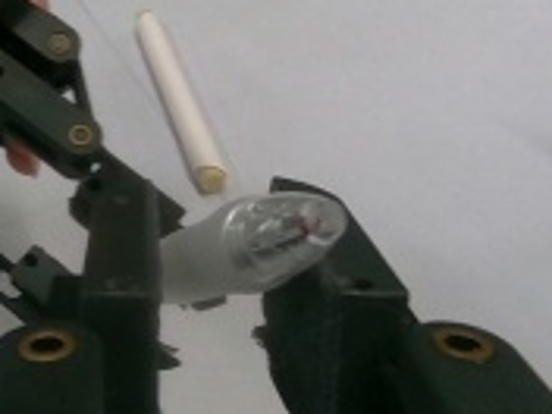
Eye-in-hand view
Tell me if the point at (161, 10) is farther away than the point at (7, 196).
yep
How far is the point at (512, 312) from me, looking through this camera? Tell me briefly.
9.2 inches.
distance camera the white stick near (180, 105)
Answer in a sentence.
Its depth is about 12.4 inches.
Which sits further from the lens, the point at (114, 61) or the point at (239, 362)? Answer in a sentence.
The more distant is the point at (114, 61).
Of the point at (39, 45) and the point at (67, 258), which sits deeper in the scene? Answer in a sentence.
That would be the point at (67, 258).
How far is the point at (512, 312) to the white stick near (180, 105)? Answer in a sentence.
My estimate is 6.5 inches.
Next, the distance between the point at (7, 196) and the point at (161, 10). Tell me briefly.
Around 6.2 inches, point to point.
